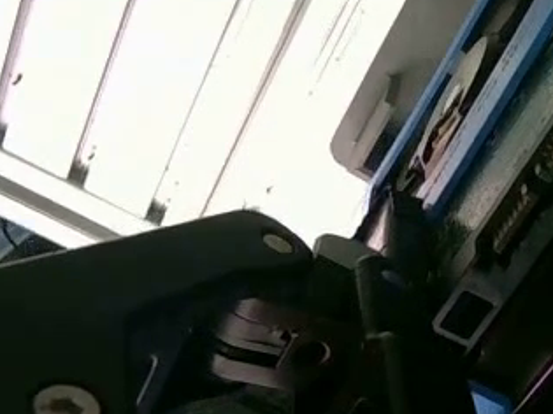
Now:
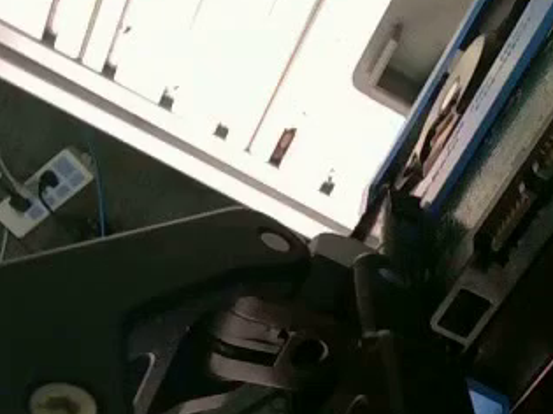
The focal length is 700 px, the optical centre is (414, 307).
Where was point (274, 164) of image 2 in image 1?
hidden
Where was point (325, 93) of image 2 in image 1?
[295, 166]
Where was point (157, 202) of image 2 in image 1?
hidden
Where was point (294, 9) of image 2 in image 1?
[247, 52]
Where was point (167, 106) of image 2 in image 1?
[80, 181]
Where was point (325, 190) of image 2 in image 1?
hidden
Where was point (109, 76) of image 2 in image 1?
out of view
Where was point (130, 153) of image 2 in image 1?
hidden
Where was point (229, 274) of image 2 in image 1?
on the gripper
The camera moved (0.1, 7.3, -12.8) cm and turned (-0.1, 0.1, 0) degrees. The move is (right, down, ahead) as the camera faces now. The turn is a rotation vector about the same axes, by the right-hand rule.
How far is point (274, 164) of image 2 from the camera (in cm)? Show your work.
Match in image 1: hidden, so can't triangulate
Depth by eye ≈ 48.6 cm
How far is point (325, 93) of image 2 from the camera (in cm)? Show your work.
Match in image 1: (295, 166)
Lens distortion: small
With the camera's turn undone = (295, 166) rotated by (0.1, -0.1, 0) degrees = (294, 165)
Shift in y = 165 - 93 = 72 px
Pixels from centre = 165 - 307 = -142 px
Depth = (focal length × move down - pixels from centre × move ahead) / shift = (700 × 7.3 - (-142) × (-12.8)) / 72 = (5110 - 1817.6) / 72 = 3292.4 / 72 = 45.7 cm
